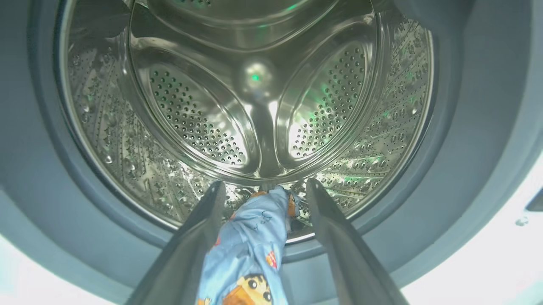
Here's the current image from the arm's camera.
[INFO] camera depth of the light blue printed garment at (250, 245): 22.8 centimeters
[INFO] farther from viewpoint the spot at (65, 47) vs the steel drum at (255, 105): The steel drum at (255, 105)
[INFO] which farther the spot at (176, 124) or the spot at (52, 72): The spot at (176, 124)
[INFO] real distance the steel drum at (255, 105) to the spot at (65, 47): 32.6 centimeters
[INFO] deeper object, the spot at (54, 45) vs the spot at (257, 37): The spot at (257, 37)
[INFO] the spot at (157, 88) distance from viewpoint: 41.8 centimeters
